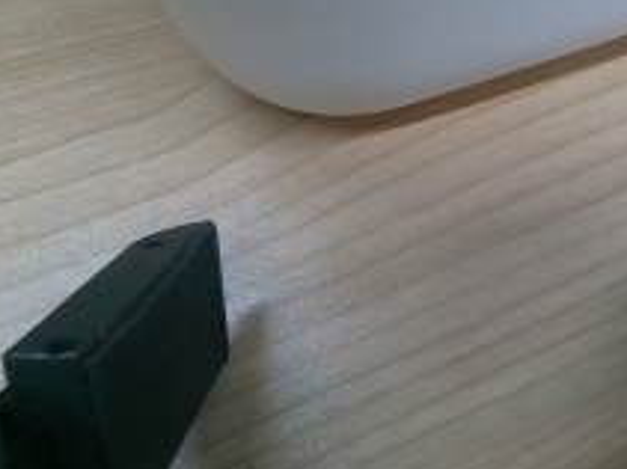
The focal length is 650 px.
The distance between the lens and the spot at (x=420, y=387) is 4.0 inches.
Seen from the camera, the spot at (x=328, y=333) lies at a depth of 4.3 inches.
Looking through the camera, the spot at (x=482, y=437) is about 3.8 inches away.
